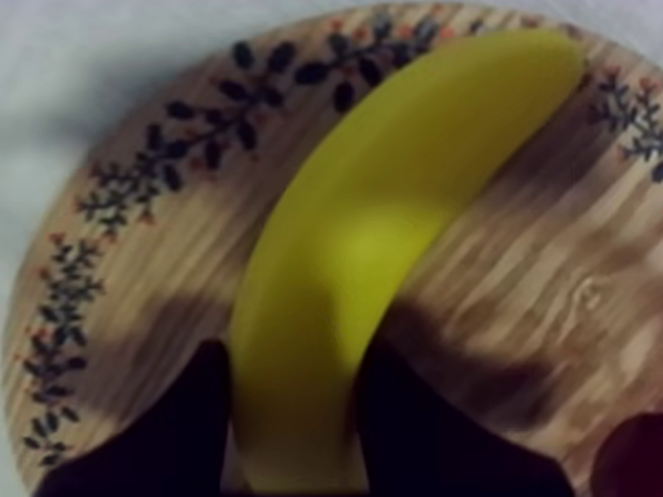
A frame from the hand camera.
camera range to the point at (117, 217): 159 mm
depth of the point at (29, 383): 176 mm
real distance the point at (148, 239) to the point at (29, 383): 82 mm
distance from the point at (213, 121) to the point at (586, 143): 107 mm
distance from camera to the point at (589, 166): 140 mm
